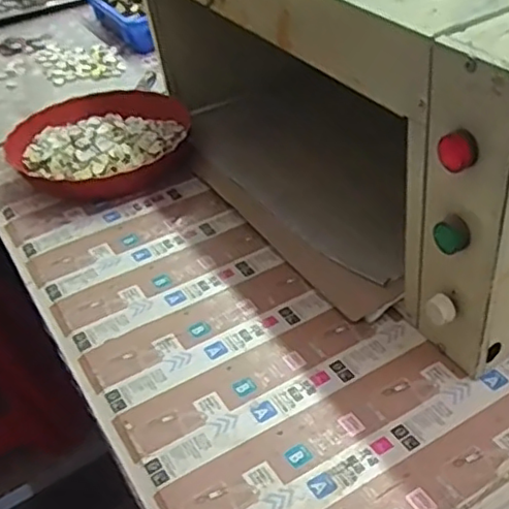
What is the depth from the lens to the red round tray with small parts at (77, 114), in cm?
90.3
